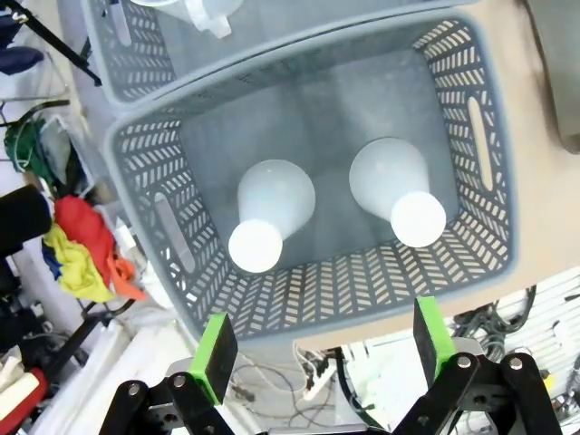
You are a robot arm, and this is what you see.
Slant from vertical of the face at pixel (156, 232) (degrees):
6°
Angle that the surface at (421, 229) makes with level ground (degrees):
3°
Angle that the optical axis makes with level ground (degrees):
70°
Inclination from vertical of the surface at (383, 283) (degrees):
1°
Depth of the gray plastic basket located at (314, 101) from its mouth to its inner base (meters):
0.120 m
